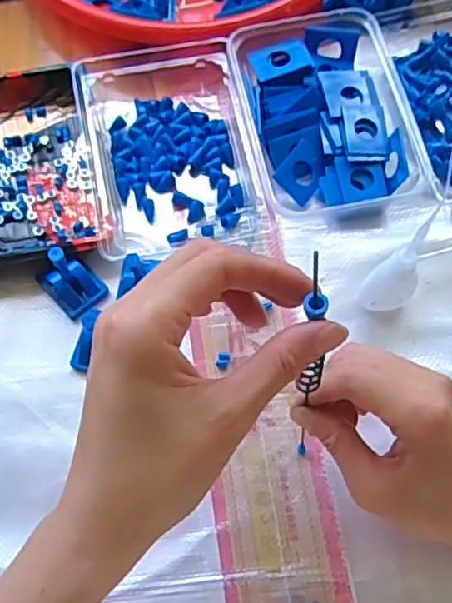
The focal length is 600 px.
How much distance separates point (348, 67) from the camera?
0.495m

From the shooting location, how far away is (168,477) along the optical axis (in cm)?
21.5

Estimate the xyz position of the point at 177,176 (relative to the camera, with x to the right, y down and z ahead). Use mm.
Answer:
(-37, -94, 483)

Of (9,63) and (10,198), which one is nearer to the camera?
(10,198)

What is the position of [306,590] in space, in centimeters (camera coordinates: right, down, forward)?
(4.8, 17.0, 33.4)

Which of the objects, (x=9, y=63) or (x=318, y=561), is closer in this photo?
(x=318, y=561)

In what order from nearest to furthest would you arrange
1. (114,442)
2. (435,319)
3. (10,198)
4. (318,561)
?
1. (114,442)
2. (318,561)
3. (435,319)
4. (10,198)

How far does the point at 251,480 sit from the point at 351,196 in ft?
0.714

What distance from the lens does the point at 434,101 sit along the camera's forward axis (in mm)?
486

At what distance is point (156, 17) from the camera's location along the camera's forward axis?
0.527 meters

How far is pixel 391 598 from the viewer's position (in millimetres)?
333

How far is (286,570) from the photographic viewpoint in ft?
1.113

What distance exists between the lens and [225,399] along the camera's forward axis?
0.226 m

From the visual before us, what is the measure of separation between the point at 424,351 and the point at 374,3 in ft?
0.966

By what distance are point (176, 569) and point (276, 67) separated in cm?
36.5

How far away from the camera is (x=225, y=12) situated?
50.3 centimetres

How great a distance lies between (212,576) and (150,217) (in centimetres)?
25.8

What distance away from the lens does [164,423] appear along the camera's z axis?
21.8 centimetres

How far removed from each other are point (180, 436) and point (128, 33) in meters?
0.391

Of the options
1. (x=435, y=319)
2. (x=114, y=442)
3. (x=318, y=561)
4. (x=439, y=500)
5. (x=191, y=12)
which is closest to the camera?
(x=114, y=442)

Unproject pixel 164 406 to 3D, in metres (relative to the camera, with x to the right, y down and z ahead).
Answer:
(-0.023, 0.039, 0.218)

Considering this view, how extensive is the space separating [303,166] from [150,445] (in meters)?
0.303

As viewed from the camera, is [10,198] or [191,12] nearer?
[10,198]
